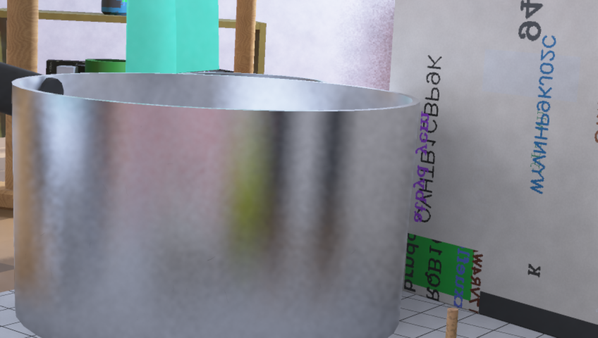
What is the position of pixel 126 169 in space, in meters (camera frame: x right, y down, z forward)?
(-0.061, 0.000, 0.395)

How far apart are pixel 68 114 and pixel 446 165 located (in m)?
0.18

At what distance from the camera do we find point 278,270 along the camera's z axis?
0.40 meters

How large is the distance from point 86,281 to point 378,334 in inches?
4.62

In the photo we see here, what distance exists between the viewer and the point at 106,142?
397 millimetres

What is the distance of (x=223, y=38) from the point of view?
10.625 feet

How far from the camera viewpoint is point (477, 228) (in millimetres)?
492

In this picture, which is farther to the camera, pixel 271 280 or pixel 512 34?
pixel 512 34

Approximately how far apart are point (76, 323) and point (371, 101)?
7.04 inches

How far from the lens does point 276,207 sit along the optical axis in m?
0.40

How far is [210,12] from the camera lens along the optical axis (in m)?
0.91

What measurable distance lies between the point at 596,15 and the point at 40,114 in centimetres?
21.9

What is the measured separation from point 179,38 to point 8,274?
36.5 centimetres

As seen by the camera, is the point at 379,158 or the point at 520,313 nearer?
the point at 379,158

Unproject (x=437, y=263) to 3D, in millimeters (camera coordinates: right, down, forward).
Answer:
(64, 43, 511)

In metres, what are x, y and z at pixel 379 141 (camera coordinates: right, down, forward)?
(0.030, -0.010, 0.420)

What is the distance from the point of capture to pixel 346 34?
3.30 m

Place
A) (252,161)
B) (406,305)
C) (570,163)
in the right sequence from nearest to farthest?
(252,161) → (570,163) → (406,305)

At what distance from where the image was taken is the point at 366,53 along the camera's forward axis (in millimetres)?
3319

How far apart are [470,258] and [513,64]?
0.292 ft

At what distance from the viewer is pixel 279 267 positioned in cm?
40.3

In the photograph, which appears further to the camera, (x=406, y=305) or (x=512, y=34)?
(x=406, y=305)

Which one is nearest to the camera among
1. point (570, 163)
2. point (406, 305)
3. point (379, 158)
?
point (379, 158)
